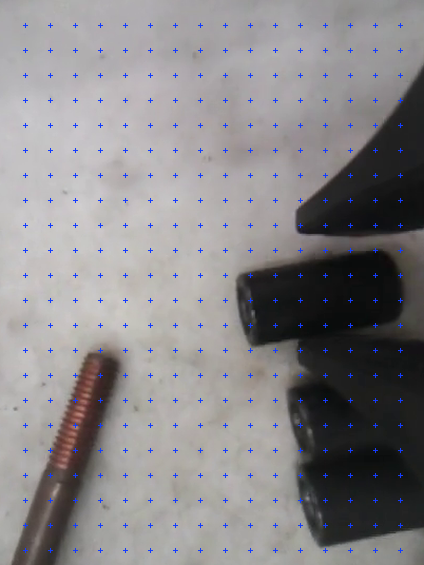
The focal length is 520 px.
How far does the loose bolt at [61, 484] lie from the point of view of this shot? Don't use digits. One hundred fifteen millimetres
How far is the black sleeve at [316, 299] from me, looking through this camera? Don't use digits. One hundred fourteen millimetres
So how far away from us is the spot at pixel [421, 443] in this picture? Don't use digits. Seventy millimetres
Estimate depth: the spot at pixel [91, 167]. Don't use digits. One hundred thirty-one millimetres
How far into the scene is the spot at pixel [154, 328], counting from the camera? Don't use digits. One hundred twenty-nine millimetres
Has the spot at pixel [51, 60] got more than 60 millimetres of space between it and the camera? Yes
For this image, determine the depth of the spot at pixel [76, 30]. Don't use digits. One hundred thirty-three millimetres
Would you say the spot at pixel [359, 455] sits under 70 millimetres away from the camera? No
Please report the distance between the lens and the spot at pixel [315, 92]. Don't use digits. One hundred thirty-seven millimetres
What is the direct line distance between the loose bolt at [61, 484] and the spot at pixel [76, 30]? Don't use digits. One hundred twelve millimetres
